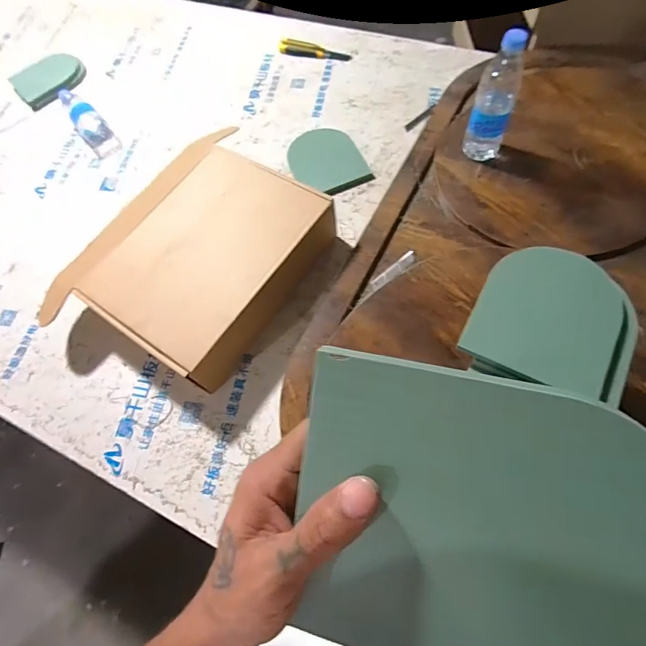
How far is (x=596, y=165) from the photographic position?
0.78 m

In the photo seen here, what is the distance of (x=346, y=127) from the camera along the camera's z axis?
909 millimetres

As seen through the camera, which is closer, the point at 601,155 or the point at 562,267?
the point at 562,267

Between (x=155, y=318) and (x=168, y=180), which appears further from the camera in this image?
(x=168, y=180)

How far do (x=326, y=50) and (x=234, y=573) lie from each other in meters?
1.16

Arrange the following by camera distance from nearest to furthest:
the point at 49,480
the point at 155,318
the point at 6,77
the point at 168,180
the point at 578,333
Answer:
the point at 578,333 → the point at 155,318 → the point at 168,180 → the point at 6,77 → the point at 49,480

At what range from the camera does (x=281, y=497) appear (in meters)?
0.20

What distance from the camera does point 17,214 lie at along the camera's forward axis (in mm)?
913

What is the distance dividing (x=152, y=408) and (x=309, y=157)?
0.59m

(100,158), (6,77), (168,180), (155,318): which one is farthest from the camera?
(6,77)

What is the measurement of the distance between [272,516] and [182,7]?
4.580 ft

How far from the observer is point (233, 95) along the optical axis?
99.0 centimetres

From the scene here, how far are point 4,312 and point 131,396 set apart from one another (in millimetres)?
356

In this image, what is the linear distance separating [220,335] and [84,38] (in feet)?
3.55

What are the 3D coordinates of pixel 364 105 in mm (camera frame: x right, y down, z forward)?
(94, -498, 937)

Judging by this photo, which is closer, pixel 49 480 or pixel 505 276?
pixel 505 276

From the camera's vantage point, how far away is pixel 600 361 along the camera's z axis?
1.447 feet

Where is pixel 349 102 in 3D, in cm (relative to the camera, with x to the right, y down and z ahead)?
(6.2, -51.2, 94.8)

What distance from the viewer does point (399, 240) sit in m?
0.76

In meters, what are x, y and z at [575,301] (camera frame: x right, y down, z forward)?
(0.289, -0.025, 0.469)

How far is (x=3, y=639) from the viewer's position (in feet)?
4.99

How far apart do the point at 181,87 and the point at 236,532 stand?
1136 millimetres

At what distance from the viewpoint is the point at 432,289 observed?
680 millimetres
